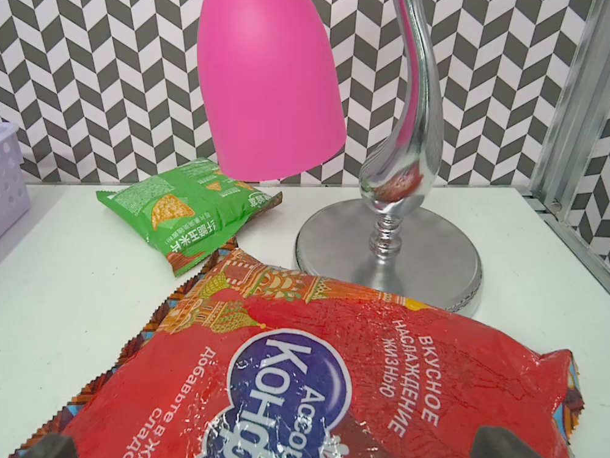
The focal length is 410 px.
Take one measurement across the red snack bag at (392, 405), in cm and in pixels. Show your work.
Real size ≈ 26.2 cm
Edge pixels: (88, 405), (579, 405)
Size in pixels = 579 − 88 = 491 px
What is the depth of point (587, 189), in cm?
43.0
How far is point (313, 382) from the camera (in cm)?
19.9
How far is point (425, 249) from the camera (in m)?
0.330
